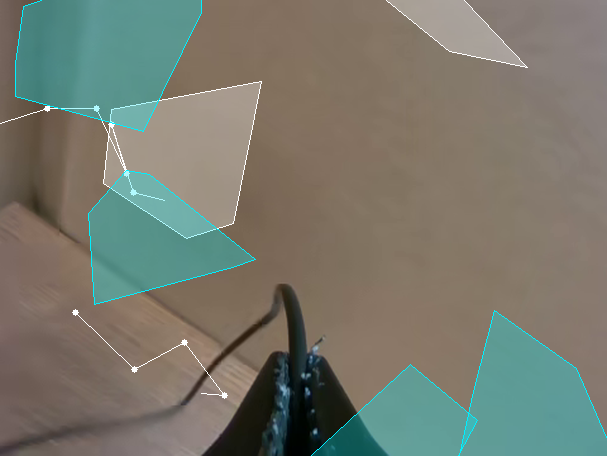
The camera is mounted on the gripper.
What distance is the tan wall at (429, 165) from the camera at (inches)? 10.1 in
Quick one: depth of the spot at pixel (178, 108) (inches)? 12.0 in
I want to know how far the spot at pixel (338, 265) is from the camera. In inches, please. 13.1 in
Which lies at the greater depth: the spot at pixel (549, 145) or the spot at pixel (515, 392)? the spot at pixel (515, 392)
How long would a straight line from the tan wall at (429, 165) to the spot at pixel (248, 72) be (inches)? 5.1 in
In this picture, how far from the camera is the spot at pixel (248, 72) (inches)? 10.5 in
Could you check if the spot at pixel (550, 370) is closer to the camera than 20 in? yes
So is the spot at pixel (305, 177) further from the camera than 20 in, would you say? no
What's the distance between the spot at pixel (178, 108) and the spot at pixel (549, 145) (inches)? 9.7 in
